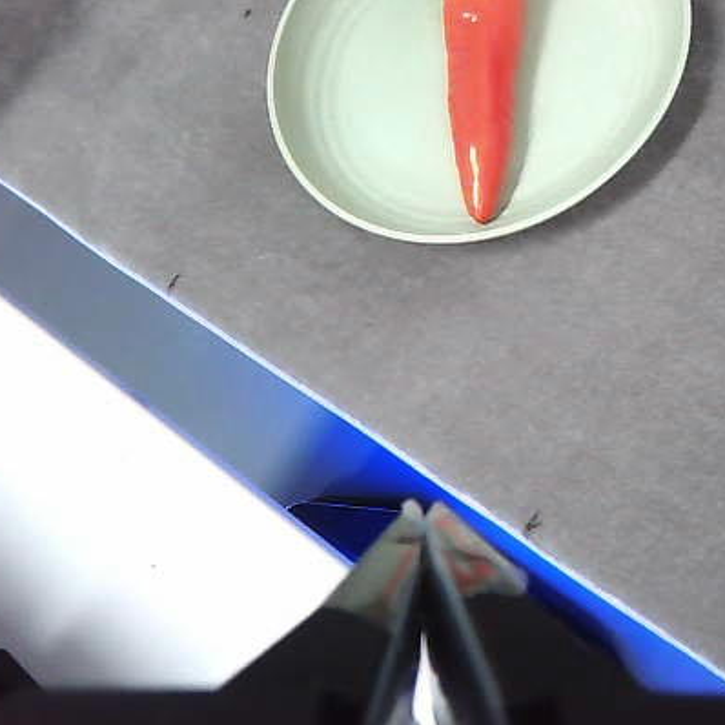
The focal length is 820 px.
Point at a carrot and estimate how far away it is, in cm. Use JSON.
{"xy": [485, 66], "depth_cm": 36.3}
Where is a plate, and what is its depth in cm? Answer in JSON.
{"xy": [359, 112], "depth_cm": 41.3}
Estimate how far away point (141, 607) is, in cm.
37.5
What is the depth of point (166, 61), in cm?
45.7
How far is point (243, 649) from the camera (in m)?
0.361
